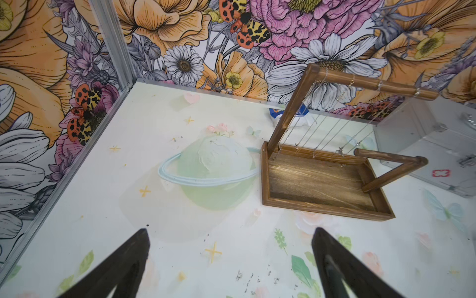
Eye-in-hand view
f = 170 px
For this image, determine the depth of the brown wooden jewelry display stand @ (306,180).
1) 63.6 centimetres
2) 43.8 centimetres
2

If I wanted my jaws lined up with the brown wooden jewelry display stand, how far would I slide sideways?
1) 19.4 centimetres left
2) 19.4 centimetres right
2

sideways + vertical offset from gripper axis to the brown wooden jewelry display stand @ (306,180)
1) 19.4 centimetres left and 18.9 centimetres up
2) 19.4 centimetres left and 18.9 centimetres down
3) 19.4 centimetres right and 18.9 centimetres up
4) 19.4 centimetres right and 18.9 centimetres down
4

